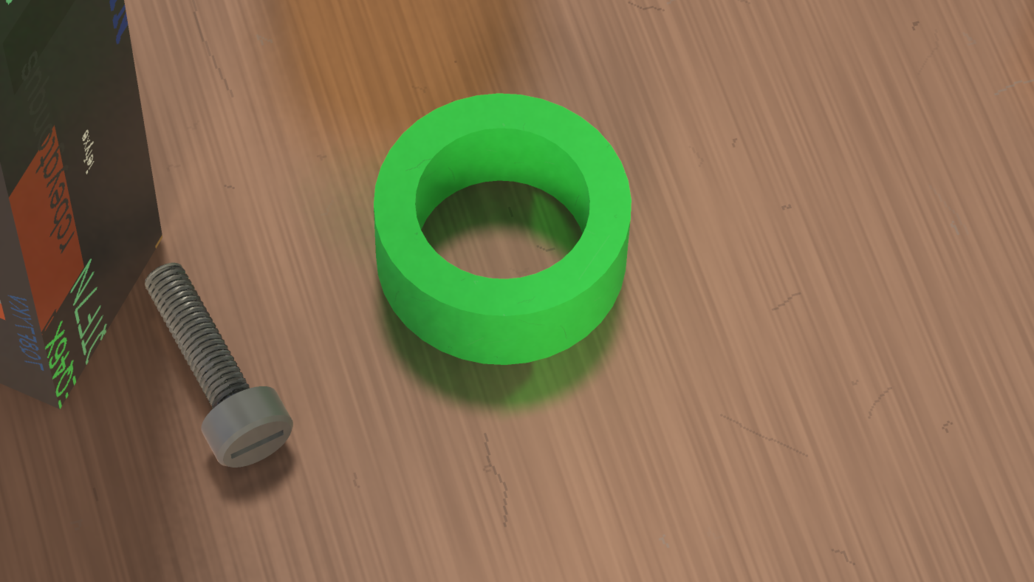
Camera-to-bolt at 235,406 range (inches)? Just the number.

22.3

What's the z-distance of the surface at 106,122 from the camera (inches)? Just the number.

21.5

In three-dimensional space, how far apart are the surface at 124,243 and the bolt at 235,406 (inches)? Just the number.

1.5

